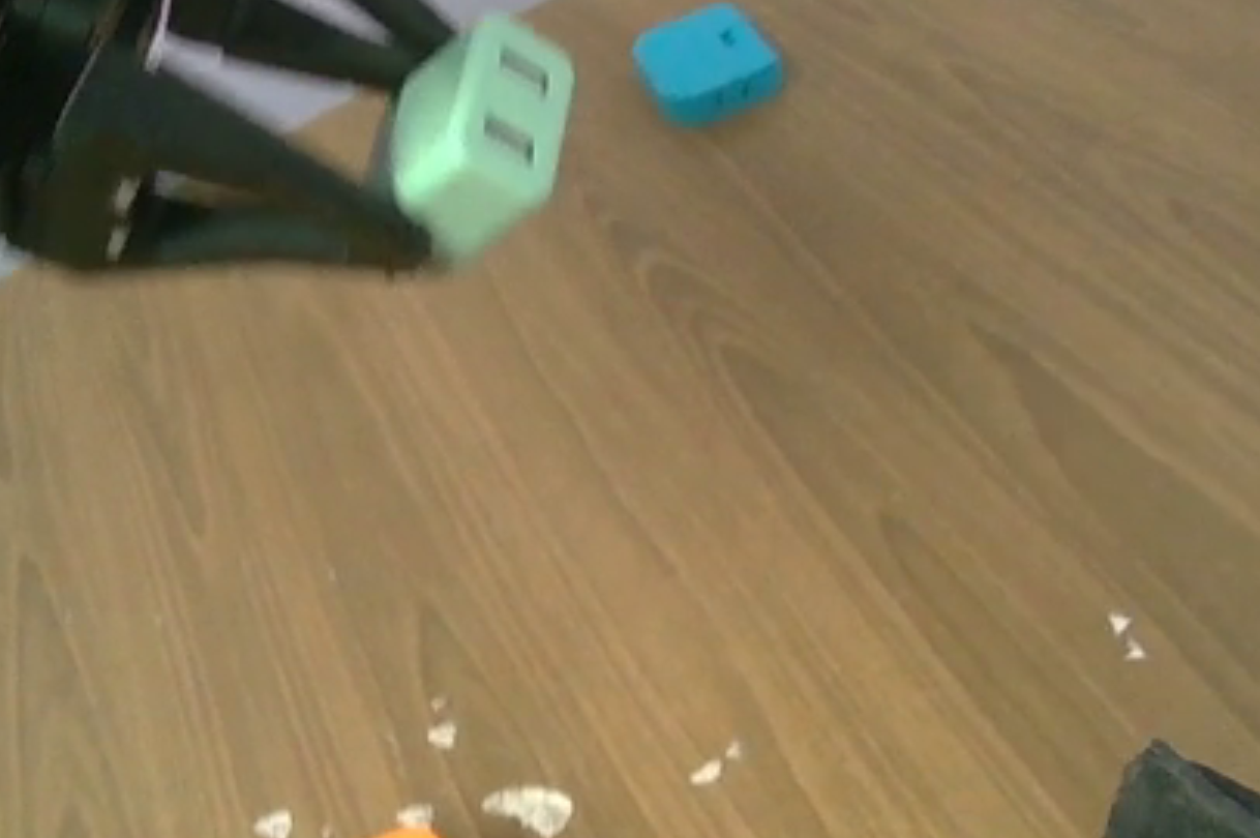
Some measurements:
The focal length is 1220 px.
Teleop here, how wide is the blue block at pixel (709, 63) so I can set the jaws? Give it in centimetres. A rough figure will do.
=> roughly 6 centimetres
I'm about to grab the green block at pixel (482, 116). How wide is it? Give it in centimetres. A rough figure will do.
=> I'd put it at 5 centimetres.
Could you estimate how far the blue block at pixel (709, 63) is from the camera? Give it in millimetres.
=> Maybe 548 millimetres.
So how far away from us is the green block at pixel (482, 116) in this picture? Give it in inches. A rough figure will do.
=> It's roughly 10 inches from the lens.
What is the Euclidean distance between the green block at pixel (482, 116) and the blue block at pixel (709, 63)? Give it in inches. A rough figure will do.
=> I get 13 inches.
